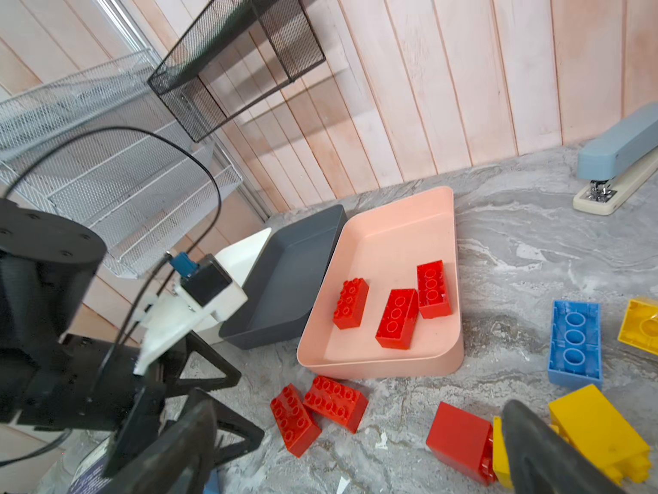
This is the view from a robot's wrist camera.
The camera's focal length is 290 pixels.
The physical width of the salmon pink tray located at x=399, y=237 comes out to 18.1 centimeters.
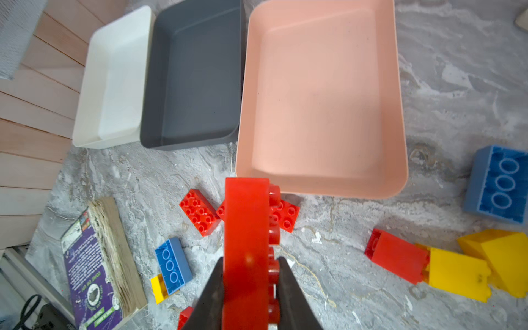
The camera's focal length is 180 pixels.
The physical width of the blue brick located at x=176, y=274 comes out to 3.9 centimeters.
